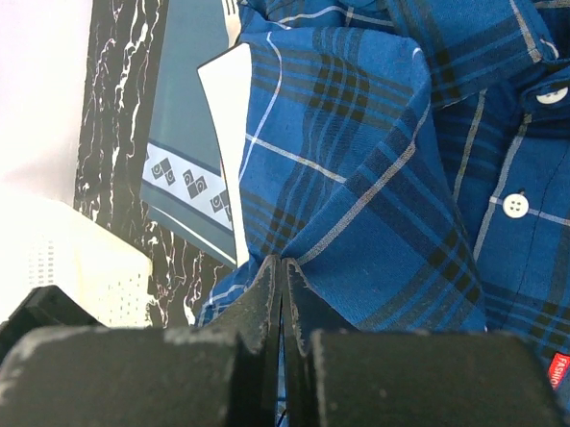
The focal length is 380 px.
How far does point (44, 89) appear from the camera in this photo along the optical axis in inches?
22.20

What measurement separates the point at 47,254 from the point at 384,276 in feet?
1.38

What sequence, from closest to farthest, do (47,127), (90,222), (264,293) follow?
(264,293)
(90,222)
(47,127)

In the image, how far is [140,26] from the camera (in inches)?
17.40

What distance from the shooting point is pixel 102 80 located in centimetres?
51.0

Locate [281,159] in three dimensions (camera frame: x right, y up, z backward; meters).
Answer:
(-0.003, 0.037, -0.260)

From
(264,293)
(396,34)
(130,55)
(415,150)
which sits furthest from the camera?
(130,55)

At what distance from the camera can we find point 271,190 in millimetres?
261

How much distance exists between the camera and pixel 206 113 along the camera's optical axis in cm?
37.6

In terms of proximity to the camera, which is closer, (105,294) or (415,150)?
(415,150)

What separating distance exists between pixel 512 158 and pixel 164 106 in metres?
0.35

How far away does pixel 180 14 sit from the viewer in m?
0.39

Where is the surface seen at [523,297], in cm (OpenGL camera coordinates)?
(12.5, -4.4, -19.5)

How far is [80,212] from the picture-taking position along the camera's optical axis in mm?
581

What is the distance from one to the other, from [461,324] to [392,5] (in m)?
0.17

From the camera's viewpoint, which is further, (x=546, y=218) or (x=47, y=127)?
(x=47, y=127)

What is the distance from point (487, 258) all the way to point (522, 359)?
18.7cm

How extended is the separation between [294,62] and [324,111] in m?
0.04

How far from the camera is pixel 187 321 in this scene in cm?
42.7

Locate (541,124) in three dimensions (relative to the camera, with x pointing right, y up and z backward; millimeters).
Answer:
(130, 45, -188)

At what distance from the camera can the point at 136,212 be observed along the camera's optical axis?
1.567 feet

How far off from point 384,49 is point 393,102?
2.7cm

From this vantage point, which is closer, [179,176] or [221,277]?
[221,277]
